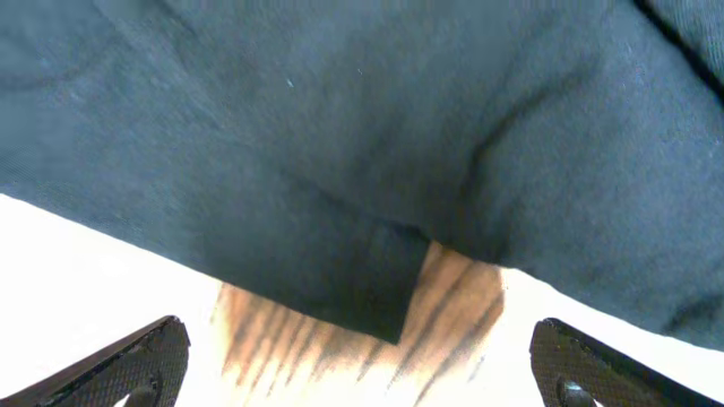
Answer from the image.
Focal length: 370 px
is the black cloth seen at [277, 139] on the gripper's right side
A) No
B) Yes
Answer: A) No
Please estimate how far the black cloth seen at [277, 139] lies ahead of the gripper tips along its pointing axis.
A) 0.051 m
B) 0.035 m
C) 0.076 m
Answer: B) 0.035 m
